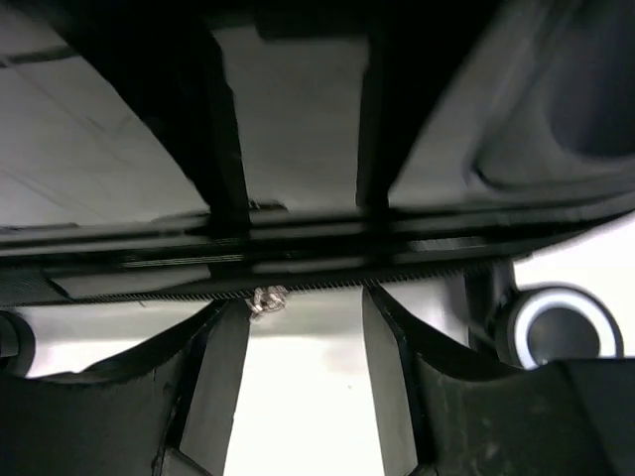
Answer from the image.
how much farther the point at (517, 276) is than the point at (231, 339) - 115 mm
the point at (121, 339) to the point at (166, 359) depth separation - 172 mm
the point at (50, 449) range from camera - 45 mm
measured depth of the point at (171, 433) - 71 mm
